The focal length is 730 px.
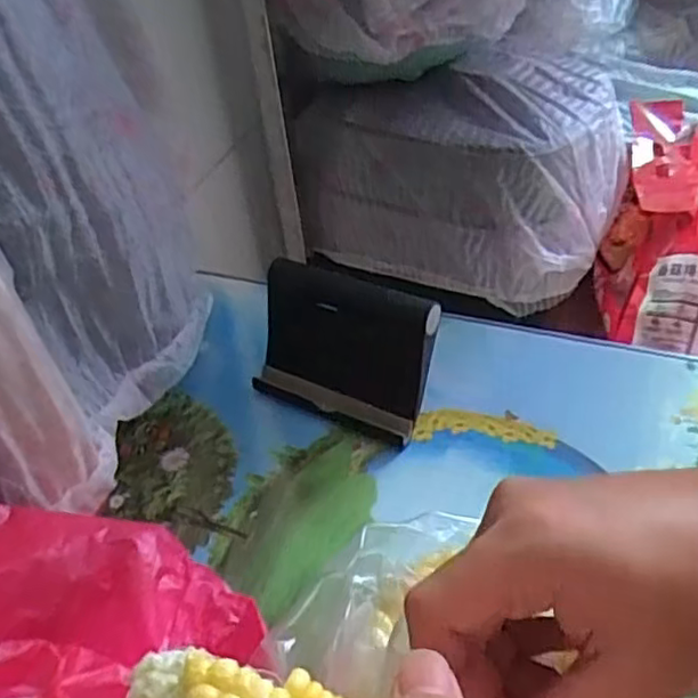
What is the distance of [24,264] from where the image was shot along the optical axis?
1.001 ft

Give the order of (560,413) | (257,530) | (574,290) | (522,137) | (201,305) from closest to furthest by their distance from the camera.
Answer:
(257,530) → (560,413) → (201,305) → (522,137) → (574,290)

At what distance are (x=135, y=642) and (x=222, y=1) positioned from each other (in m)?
0.64

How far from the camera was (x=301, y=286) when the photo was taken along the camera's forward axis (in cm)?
39.3

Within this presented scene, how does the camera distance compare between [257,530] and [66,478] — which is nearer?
[66,478]

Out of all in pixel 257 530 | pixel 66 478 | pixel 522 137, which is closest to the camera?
pixel 66 478

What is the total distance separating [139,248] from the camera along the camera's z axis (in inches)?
14.09

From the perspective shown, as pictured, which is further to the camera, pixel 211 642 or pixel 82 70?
pixel 82 70

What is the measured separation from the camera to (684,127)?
93.4 cm

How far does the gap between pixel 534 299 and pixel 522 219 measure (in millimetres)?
111

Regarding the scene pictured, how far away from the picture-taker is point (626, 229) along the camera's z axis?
933 mm

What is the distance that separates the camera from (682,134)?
93.6 centimetres

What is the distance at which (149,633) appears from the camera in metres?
0.26

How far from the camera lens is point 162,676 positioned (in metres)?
0.17

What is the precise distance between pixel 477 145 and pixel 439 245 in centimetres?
11.7

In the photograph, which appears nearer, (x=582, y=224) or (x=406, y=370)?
(x=406, y=370)

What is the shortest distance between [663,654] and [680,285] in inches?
28.09

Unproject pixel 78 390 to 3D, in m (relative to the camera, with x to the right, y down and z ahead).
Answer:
(-0.127, 0.019, 0.341)

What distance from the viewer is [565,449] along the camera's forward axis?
0.38 metres

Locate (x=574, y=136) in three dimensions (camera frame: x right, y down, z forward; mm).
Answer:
(229, -217, 745)

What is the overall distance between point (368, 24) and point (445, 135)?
5.17 inches

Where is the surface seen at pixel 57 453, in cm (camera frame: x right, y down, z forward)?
(-11.7, 4.2, 29.4)

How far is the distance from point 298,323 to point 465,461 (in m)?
0.12
